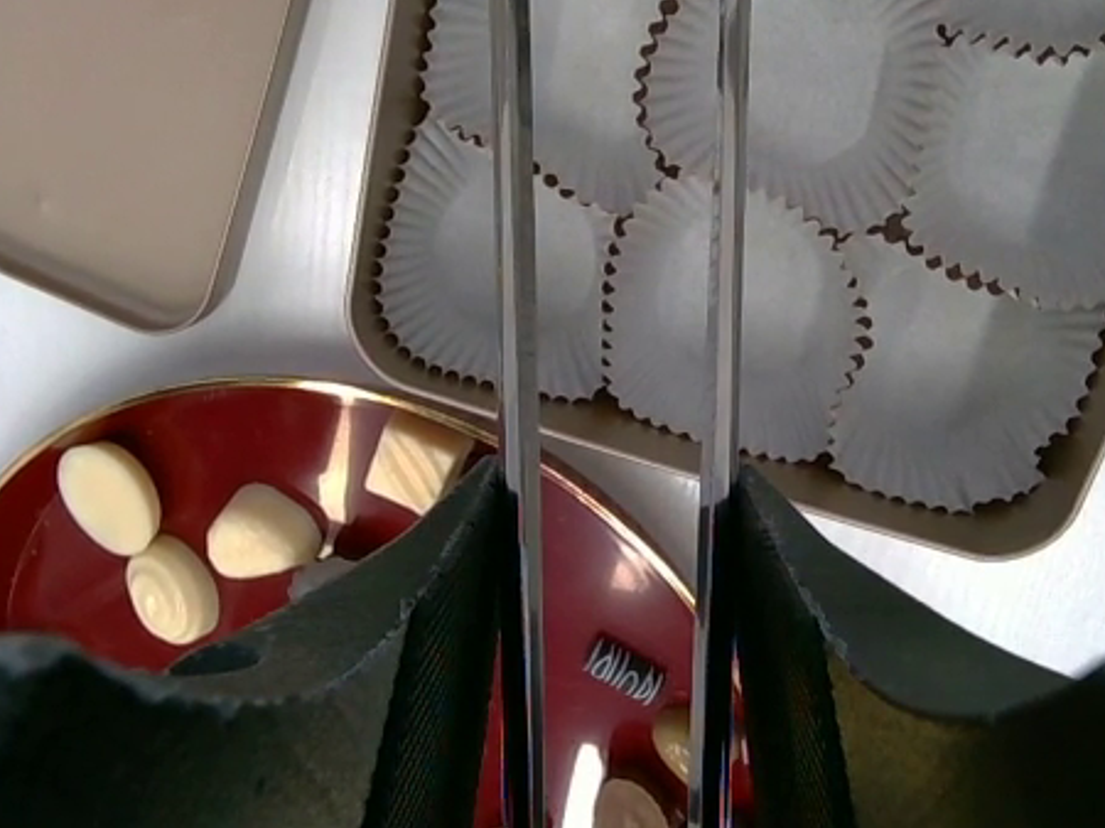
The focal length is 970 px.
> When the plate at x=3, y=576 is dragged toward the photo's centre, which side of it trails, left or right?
left
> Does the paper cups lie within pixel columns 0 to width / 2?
no
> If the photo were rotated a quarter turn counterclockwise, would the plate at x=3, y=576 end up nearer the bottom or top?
bottom
